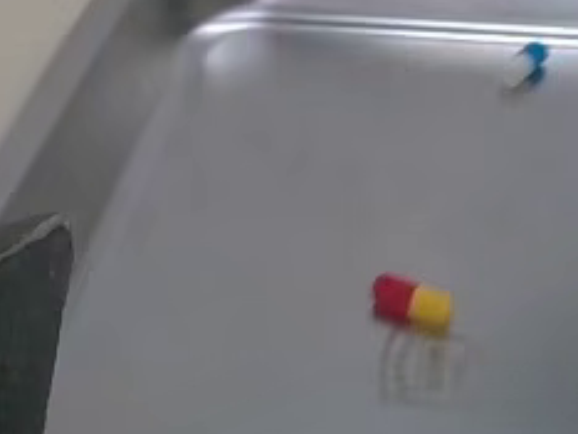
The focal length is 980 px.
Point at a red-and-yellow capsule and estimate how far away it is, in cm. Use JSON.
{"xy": [406, 302], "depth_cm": 23.0}
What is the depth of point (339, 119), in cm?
28.6
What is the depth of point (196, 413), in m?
0.213
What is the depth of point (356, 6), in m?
0.327
